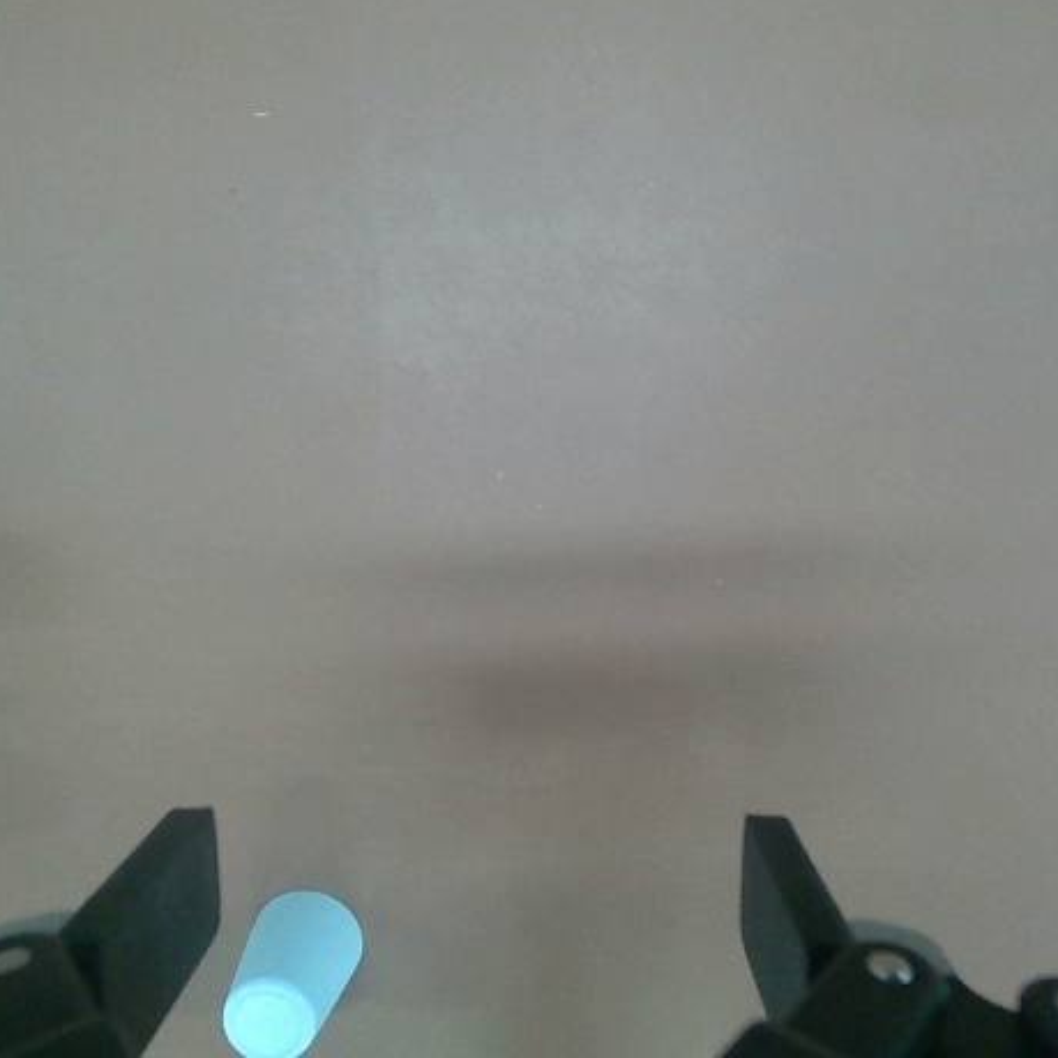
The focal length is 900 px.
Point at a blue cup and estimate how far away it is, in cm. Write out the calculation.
Pixel: (293, 976)
Opposite edges: (243, 955), (338, 1002)
Span in pixels = √((338 − 243)² + (1002 − 955)²) = 106 px
Actual span ≈ 6.6 cm
Depth = focal length × actual span / span in pixels = 900 × 6.6 / 106 = 56.0 cm
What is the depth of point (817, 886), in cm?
12.3
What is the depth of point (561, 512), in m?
0.567
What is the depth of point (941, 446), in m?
0.557
